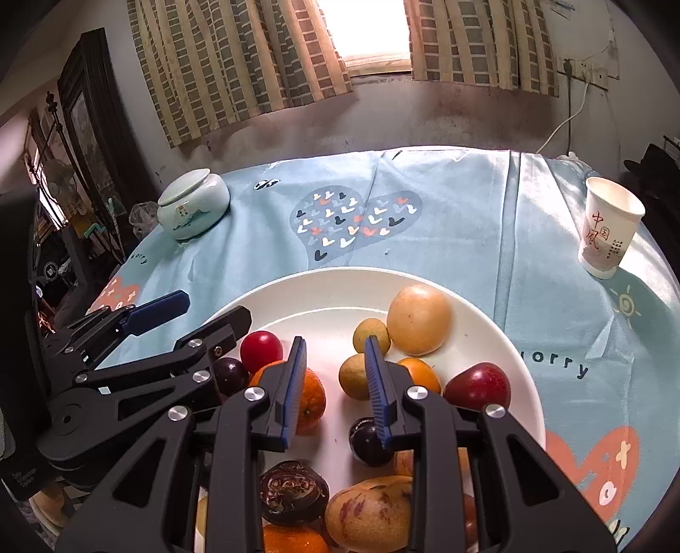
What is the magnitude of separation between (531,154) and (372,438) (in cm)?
46.0

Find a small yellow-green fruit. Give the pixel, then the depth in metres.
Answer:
[352,376], 0.148 metres

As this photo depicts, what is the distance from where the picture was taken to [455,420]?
0.067 metres

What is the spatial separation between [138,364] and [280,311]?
0.131m

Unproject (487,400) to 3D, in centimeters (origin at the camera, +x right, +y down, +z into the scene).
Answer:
(7.7, 6.3, 10.7)

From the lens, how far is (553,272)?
0.183 metres

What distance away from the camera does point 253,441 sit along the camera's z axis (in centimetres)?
6.3

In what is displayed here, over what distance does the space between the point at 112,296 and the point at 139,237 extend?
89.1cm

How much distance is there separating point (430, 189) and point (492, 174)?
108 mm

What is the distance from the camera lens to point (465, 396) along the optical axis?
0.373ft

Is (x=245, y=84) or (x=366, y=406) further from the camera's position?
(x=245, y=84)

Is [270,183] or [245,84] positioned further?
[245,84]

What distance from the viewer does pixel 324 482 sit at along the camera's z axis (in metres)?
0.108

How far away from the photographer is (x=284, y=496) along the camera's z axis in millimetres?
93

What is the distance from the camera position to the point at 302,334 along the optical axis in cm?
20.0

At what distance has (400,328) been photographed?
0.516ft

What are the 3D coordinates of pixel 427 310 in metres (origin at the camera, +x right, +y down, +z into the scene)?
(0.055, 0.020, 0.152)

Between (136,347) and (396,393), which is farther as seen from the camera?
(136,347)
